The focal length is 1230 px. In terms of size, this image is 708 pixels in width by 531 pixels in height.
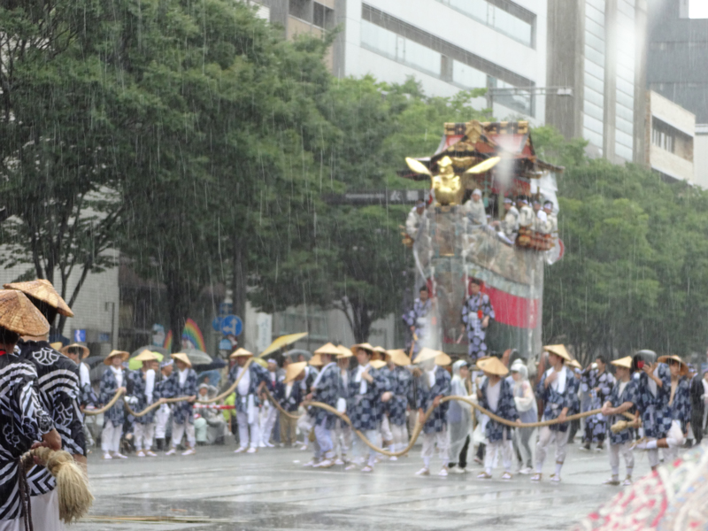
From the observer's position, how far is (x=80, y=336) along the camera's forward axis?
26906mm

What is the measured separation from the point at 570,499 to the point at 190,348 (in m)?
16.8

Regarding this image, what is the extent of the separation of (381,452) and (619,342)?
33029 mm

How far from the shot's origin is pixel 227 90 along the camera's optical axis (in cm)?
2352

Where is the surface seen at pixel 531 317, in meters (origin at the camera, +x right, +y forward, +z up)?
(3.80, 26.38, -1.11)

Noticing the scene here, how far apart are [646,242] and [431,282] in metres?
23.0

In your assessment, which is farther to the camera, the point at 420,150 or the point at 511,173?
the point at 420,150

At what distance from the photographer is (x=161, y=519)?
35.7 feet

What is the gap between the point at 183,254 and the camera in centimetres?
2698

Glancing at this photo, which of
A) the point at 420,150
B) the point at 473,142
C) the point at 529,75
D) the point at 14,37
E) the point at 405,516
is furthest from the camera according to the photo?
the point at 529,75

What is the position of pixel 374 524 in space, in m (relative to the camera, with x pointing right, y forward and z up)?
(0.18, 10.87, -2.29)

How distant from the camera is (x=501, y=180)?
25.5m

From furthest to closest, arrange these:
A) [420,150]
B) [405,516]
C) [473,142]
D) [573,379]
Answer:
[420,150] > [473,142] > [573,379] > [405,516]

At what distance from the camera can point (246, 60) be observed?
957 inches

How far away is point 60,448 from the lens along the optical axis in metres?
5.49

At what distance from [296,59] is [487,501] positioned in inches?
627

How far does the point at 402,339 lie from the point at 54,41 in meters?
27.2

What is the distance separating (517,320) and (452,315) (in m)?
1.75

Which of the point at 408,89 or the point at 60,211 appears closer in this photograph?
the point at 60,211

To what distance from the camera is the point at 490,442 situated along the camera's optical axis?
53.6 ft

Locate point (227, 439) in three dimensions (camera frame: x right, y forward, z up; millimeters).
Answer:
(-2555, 24766, -3499)

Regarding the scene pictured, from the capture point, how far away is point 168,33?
22281mm
